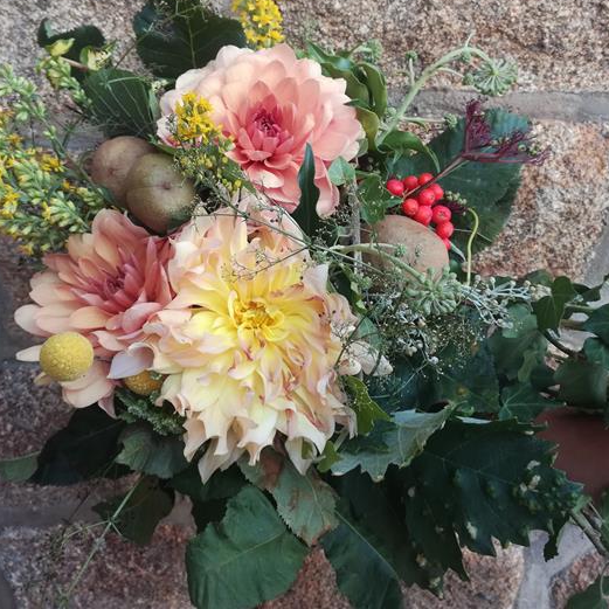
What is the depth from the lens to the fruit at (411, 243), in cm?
49.0
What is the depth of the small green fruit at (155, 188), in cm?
48.5
